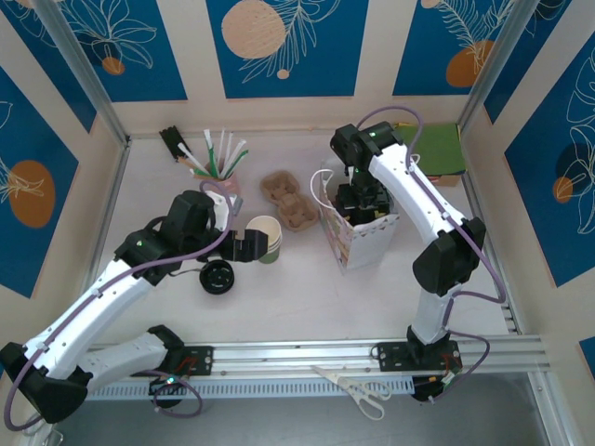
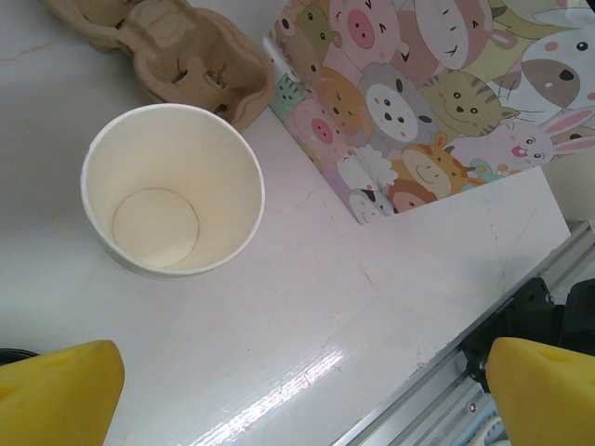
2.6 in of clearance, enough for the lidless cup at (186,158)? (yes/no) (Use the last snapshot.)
No
